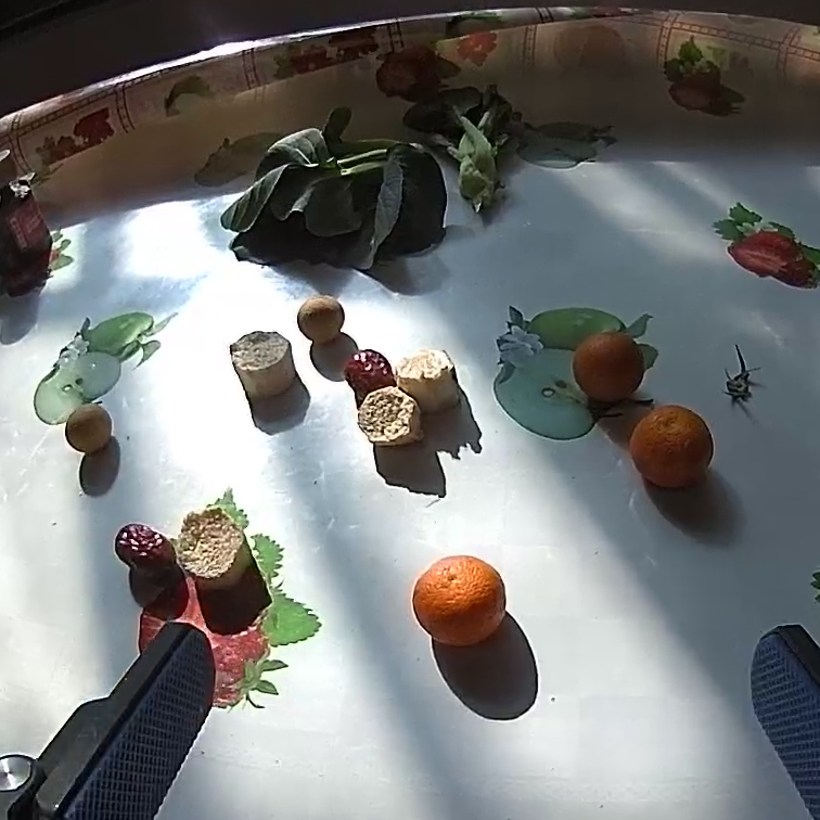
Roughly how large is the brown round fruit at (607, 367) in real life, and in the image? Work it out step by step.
Actual size ~ 3.1 cm
Opposite edges: (573, 373), (643, 361)
Size in pixels = sqrt((643 - 573)**2 + (373 - 361)**2) = 71 px
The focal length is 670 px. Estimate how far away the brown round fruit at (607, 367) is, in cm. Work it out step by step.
Distance from the camera = focal length * actual size / size in pixels = 670 * 3.1 / 71 = 29.3 cm
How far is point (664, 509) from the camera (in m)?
0.26
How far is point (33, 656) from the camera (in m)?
0.23
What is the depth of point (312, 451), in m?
0.29
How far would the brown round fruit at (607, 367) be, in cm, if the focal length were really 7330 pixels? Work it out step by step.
Distance from the camera = focal length * actual size / size in pixels = 7330 * 3.1 / 71 = 320.0 cm
